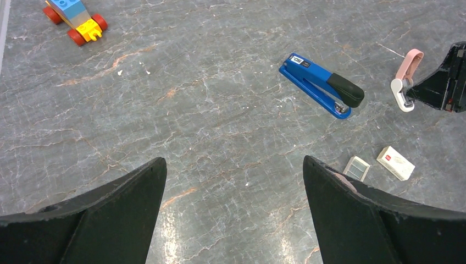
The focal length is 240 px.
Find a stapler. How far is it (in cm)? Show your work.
Position in the image: (334, 92)
Edges: (288, 56), (354, 107)
Apparent size = √((354 − 288)² + (107 − 56)²) = 83 px
Actual size ≈ 14.1 cm
Distance from the camera = focal length × actual size / apparent size = 240 × 14.1 / 83 = 40.8 cm
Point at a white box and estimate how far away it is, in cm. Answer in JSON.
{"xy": [390, 159], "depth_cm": 39.9}
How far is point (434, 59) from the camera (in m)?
0.505
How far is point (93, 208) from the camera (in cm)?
7.4
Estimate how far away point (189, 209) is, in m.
0.353
